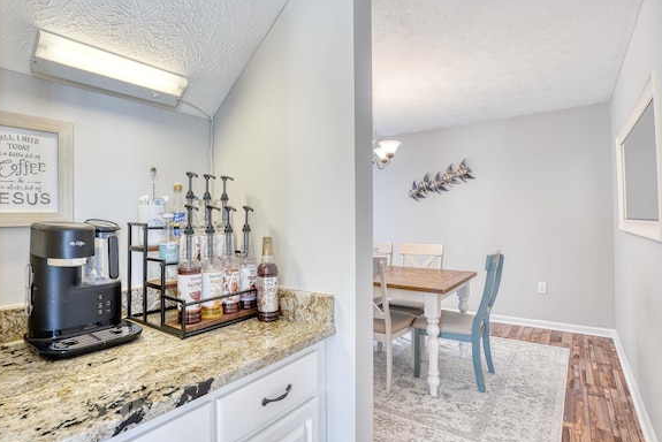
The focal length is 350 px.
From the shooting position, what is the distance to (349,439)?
3.87 ft

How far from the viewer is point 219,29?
1292 mm

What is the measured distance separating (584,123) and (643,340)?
238cm

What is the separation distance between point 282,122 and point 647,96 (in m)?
1.80

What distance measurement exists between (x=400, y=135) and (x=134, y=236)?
158 inches

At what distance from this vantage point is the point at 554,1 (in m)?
1.90

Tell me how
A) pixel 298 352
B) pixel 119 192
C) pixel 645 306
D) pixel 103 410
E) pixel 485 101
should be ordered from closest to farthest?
pixel 103 410, pixel 298 352, pixel 119 192, pixel 645 306, pixel 485 101

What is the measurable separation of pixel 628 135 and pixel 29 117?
326cm

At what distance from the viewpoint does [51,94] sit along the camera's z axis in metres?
1.12

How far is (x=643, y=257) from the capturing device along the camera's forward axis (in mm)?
2095

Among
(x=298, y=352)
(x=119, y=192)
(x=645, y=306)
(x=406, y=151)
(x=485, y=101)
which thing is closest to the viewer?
(x=298, y=352)

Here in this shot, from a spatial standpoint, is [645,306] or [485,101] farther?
[485,101]

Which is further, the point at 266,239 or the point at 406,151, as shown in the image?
the point at 406,151

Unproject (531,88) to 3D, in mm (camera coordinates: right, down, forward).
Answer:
(1762, -1175, 3129)

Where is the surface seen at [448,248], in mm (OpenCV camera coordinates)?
(1445, 331, 4391)

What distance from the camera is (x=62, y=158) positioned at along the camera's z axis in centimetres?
113

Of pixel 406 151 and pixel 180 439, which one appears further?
pixel 406 151

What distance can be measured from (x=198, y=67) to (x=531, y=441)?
243 centimetres

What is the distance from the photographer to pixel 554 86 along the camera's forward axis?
311 centimetres

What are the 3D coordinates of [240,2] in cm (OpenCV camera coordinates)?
(-33, -79, 125)

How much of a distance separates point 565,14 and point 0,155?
8.88 ft

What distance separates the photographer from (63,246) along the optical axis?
0.92 meters

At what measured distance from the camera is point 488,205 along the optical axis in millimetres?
4130
